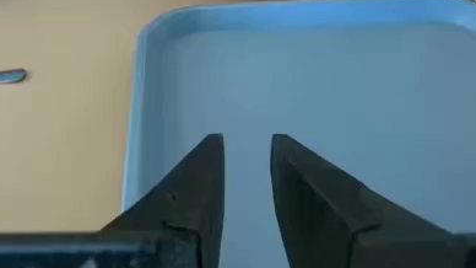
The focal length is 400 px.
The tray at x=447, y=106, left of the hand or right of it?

right

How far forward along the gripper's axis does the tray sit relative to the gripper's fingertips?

about 17.2 cm

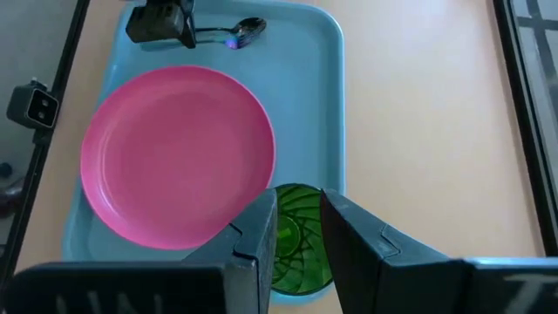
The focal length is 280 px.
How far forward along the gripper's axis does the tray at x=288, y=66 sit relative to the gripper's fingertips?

about 38.2 cm

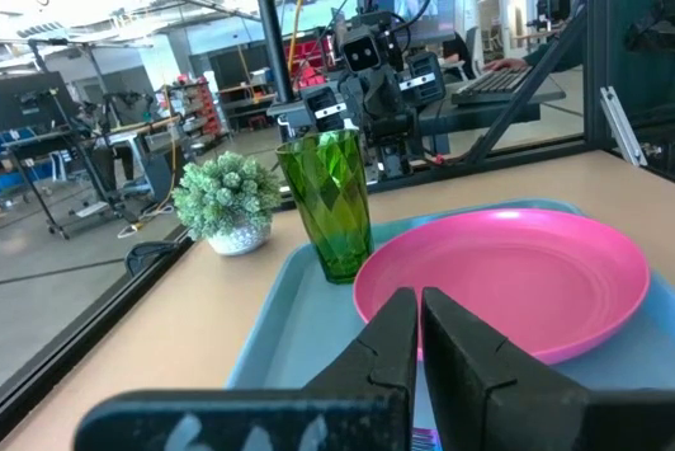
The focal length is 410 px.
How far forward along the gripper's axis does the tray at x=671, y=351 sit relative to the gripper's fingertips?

about 13.3 cm

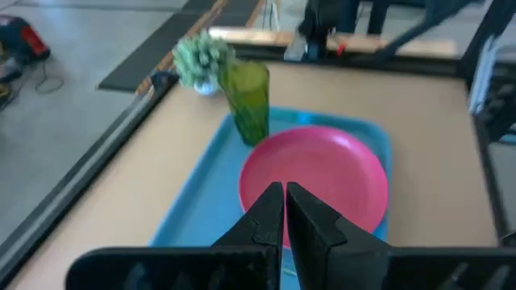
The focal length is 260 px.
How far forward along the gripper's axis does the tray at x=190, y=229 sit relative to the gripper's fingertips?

about 28.3 cm

